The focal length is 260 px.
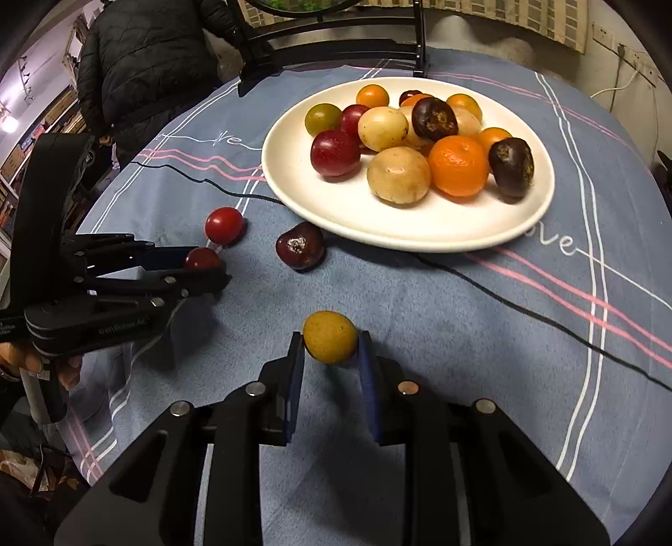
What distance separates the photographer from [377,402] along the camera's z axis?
7.2 centimetres

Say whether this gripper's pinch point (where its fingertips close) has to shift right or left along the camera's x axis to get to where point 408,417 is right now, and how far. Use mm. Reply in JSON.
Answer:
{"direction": "right", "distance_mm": 22}

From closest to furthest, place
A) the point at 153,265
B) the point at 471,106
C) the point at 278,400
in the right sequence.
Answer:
the point at 278,400 → the point at 153,265 → the point at 471,106

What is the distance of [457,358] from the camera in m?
0.124

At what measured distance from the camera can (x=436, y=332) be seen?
13.5cm

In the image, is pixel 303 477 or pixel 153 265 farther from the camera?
pixel 153 265

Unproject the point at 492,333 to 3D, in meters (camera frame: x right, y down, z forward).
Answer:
(0.092, 0.034, 0.125)

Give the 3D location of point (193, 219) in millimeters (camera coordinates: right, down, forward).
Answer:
(-138, -54, 226)

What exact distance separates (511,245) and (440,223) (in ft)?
0.179

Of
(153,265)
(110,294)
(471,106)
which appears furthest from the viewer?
(471,106)

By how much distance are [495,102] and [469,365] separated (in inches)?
10.42

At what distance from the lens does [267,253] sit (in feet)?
0.616

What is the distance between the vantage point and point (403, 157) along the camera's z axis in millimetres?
155

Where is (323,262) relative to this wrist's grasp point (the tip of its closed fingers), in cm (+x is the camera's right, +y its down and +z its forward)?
(-0.7, -4.4, 4.4)

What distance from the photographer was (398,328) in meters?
0.141

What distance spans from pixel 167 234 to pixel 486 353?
288 mm

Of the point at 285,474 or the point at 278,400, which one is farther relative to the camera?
the point at 285,474

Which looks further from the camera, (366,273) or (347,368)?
(366,273)

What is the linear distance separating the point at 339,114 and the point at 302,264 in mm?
149

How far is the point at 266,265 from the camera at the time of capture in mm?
184

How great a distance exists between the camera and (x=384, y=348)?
138 millimetres

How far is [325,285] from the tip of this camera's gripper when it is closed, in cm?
4.7

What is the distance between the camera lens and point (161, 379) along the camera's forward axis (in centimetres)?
15.1

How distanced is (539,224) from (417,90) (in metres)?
0.206

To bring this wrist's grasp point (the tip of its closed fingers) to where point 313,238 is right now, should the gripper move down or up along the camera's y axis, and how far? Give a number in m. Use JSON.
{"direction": "up", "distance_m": 0.059}

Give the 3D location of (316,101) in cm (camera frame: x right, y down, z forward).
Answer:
(-1.7, -19.1, 24.0)

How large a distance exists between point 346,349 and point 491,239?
9.6 cm
